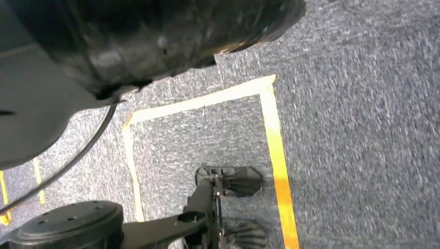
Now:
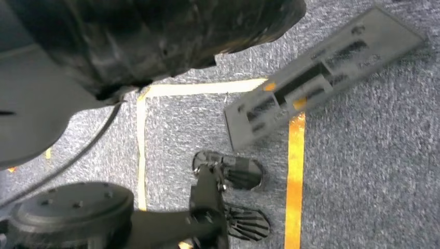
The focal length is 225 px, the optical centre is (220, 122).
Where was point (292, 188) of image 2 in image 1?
[279, 183]
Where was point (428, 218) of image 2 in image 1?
[402, 186]
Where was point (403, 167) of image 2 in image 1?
[371, 144]
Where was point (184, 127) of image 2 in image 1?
[171, 146]
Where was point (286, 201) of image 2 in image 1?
[277, 197]
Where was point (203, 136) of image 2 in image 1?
[189, 151]
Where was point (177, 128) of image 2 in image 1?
[164, 148]
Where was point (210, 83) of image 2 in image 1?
[187, 100]
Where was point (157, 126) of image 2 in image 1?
[145, 150]
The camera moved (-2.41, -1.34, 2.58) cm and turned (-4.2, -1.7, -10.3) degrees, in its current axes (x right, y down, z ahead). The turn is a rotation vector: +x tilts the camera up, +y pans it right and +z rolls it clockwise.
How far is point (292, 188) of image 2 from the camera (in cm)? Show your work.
In image 1: (279, 183)
Lens distortion: small
Without the rotation = (279, 183) rotated by (4.2, 1.7, 10.3) degrees = (275, 176)
Parallax in x = 275 - 292 = -17 px
Pixels from centre = 275 - 220 = 55 px
Depth = (focal length * move right - pixels from centre * move ahead) / parallax = (225 * (-2.41) - 55 * 2.58) / (-17) = (-542.25 - 141.9) / (-17) = -684.15 / (-17) = 40.2 cm
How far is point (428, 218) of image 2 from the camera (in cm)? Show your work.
In image 1: (402, 186)
Lens distortion: small
Without the rotation = (402, 186) rotated by (4.2, 1.7, 10.3) degrees = (396, 202)
Parallax in x = 396 - 428 = -32 px
Pixels from centre = 396 - 220 = 176 px
Depth = (focal length * move right - pixels from centre * move ahead) / parallax = (225 * (-2.41) - 176 * 2.58) / (-32) = (-542.25 - 454.08) / (-32) = -996.33 / (-32) = 31.1 cm
